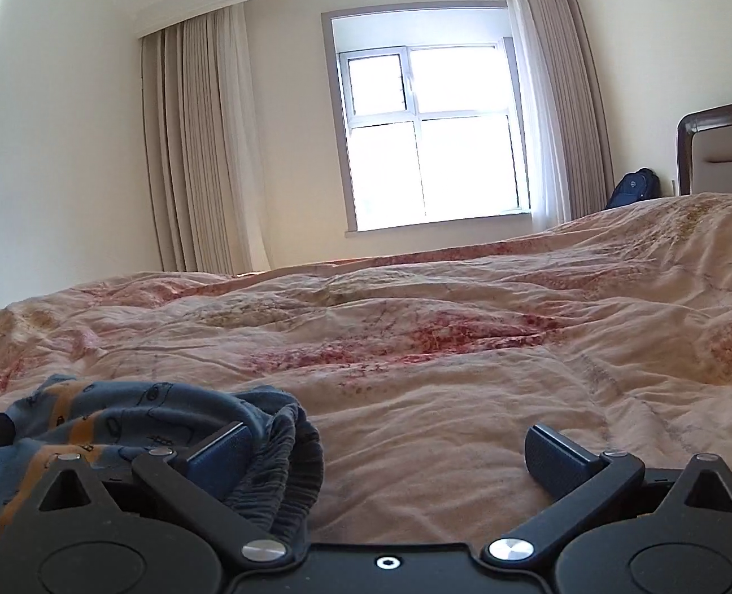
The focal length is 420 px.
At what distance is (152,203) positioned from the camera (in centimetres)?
266.6

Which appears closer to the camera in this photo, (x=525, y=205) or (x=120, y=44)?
(x=120, y=44)

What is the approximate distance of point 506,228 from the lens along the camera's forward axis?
2775mm

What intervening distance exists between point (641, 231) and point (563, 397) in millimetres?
422

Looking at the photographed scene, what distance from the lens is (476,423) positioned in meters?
0.164

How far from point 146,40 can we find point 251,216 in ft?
5.591

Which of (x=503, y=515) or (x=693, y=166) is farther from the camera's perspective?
(x=693, y=166)

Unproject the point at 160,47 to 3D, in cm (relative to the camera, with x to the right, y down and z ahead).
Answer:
(-152.5, -185.9, 244.1)

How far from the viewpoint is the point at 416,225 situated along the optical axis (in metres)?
2.786

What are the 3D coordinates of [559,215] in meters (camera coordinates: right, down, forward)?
(1.267, -0.561, 2.560)

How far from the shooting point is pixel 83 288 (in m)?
0.686

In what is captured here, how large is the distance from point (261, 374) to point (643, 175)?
2512 millimetres

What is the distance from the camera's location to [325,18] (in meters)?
2.530

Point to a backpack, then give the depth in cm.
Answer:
(631, 187), 206.2 cm

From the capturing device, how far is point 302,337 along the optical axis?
1.177ft

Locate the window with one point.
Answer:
[428,135]

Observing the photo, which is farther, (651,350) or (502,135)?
(502,135)

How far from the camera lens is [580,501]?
0.065 meters

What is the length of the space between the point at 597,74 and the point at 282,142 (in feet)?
7.389
